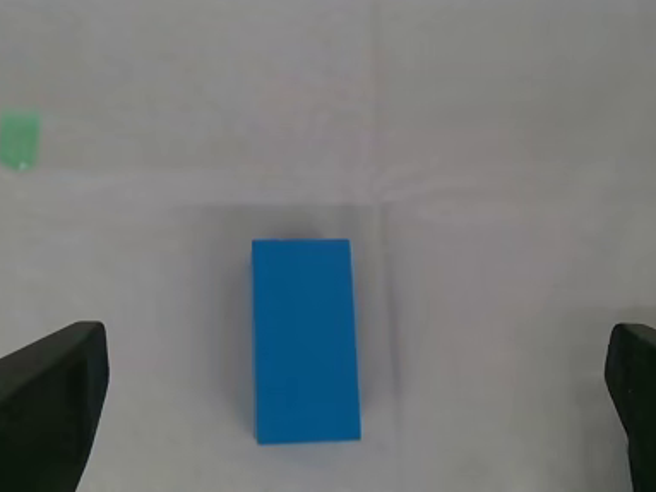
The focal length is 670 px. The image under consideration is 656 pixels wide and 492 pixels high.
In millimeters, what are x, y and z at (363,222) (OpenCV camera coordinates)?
(16, -11, 311)

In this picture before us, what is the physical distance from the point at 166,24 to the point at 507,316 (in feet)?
0.695

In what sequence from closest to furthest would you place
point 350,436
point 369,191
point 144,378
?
1. point 350,436
2. point 144,378
3. point 369,191

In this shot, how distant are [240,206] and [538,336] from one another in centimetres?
14.7

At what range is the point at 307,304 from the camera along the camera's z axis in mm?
266

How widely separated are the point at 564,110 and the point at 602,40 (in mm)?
46

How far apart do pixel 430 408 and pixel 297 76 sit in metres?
0.166

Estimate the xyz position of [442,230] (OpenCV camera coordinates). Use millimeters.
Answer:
(53, -7, 315)

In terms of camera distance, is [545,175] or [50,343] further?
[545,175]

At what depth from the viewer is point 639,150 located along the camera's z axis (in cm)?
33.8

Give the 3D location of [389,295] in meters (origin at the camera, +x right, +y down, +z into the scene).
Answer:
(0.027, 0.022, 0.304)

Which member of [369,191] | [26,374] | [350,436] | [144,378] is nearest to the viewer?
[26,374]

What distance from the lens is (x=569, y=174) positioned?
1.083ft

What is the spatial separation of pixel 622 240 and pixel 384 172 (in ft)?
0.387

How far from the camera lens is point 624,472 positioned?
30.2 centimetres

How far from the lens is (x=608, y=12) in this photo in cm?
35.4

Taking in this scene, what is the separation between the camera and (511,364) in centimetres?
30.5

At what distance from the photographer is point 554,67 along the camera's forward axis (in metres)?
0.342

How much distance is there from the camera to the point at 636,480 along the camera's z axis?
29.8 cm

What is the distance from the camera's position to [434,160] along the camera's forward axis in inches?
12.68

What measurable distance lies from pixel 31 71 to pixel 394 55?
0.572 ft

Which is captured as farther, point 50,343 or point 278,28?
point 278,28

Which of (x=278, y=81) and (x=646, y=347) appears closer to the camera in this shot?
(x=646, y=347)
